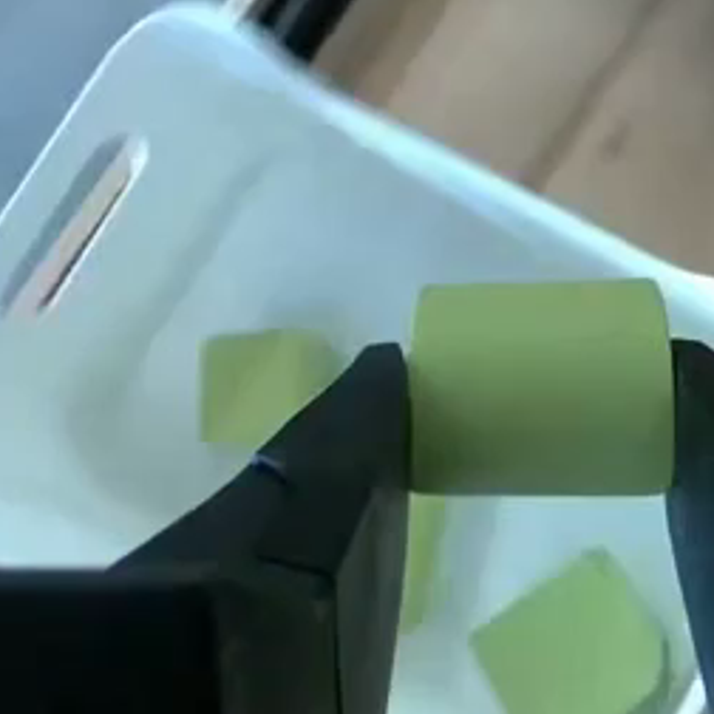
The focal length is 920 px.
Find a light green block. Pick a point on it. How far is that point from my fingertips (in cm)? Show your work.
Where the fingertips would meet: at (536, 395), depth ~ 11.0 cm
Light green block: at (536, 383), depth ~ 9.5 cm
Forward = object depth - fingertip depth = 9.5 - 11.0 = -1.5 cm
Right of the fingertips ~ -0.1 cm
Down from the fingertips ~ -0.4 cm
Distance = sqrt(forward**2 + right**2 + down**2) = sqrt((-1.5)**2 + (-0.1)**2 + (-0.4)**2) = 1.6 cm
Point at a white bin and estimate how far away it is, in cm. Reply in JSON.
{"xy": [106, 228], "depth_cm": 26.2}
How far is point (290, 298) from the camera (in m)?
0.287
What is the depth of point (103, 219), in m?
0.270
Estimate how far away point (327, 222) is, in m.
0.291
